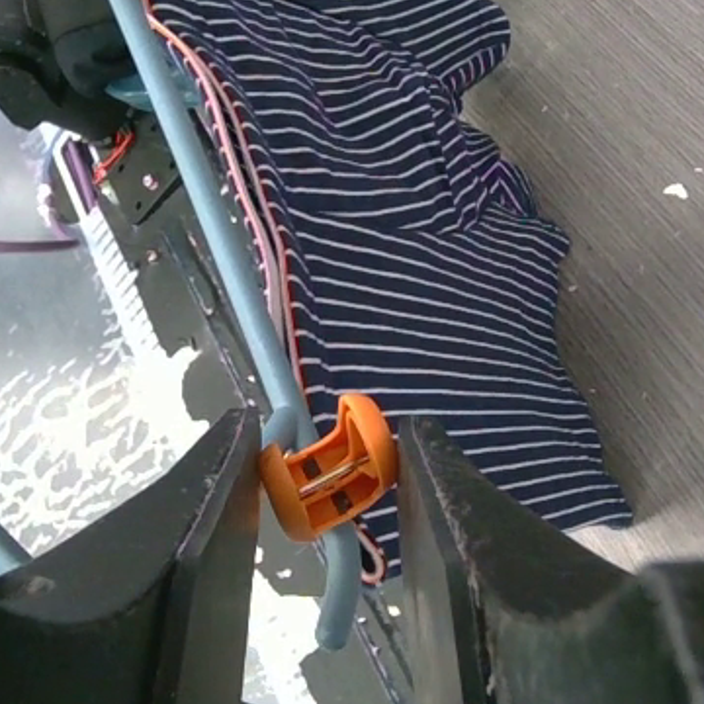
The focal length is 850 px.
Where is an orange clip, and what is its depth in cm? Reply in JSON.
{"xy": [317, 476], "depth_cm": 14.5}
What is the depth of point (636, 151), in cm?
39.3
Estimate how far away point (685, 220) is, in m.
0.374
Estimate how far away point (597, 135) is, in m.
0.406
